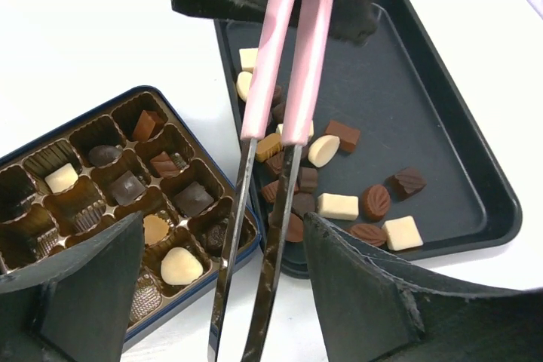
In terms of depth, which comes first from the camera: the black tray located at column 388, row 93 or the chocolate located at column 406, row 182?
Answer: The chocolate.
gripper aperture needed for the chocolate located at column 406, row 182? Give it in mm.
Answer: Approximately 29 mm.
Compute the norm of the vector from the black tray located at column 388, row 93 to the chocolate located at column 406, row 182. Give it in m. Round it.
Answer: Approximately 0.12 m.
